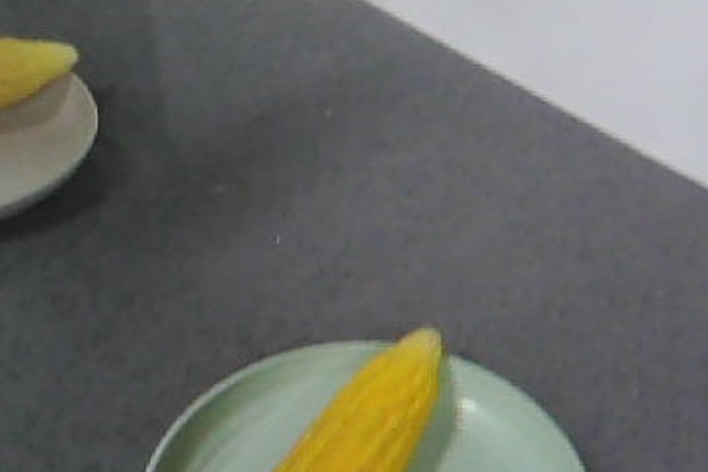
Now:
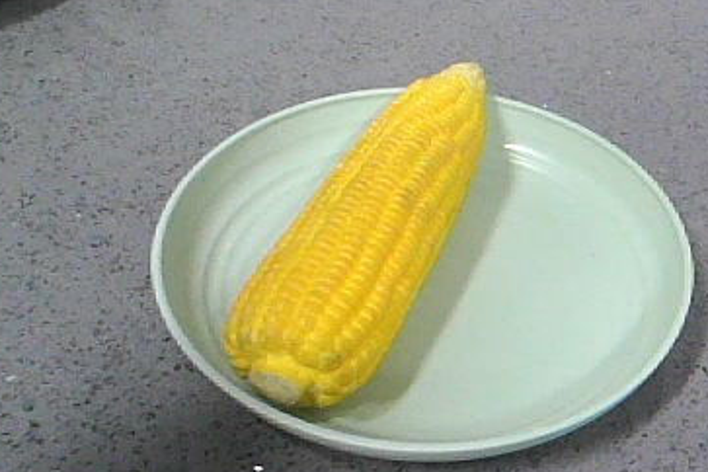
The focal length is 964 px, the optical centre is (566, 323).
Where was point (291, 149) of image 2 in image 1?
[268, 391]
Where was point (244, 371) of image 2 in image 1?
out of view
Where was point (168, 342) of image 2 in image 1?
out of view
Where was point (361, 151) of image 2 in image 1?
[327, 418]
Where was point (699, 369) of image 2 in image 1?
out of view
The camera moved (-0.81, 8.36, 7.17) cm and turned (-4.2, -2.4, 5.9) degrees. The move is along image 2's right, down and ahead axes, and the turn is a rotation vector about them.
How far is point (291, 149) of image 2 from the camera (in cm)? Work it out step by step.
Same point in image 1: (268, 391)
Lens distortion: small
Corrected for the turn = (268, 391) rotated by (4.2, 2.4, -5.9) degrees = (317, 348)
Shift in y = 348 - 149 = 199 px
Pixels from centre = 348 - 323 = 25 px
Depth = (focal length * move down - pixels from centre * move ahead) / shift = (964 * 8.36 - 25 * 7.17) / 199 = (8059.04 - 179.25) / 199 = 7879.79 / 199 = 39.6 cm
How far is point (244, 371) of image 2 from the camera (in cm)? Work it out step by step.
Same point in image 1: out of view, so can't triangulate
Depth by eye ~ 31.2 cm
